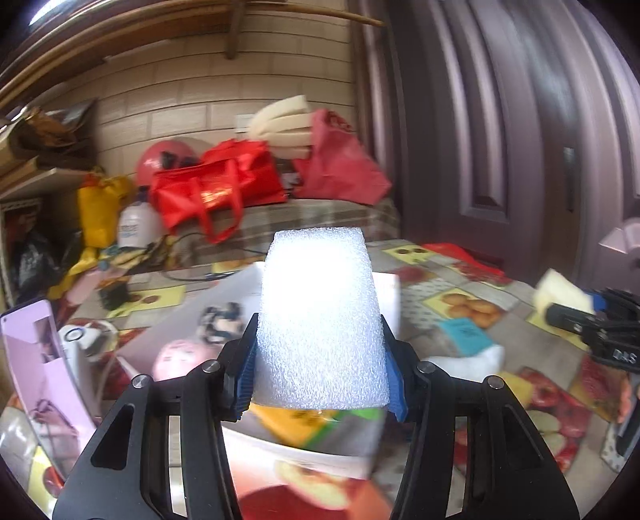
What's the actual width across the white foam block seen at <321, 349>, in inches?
2.0 in

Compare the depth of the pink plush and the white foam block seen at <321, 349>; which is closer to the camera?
the white foam block

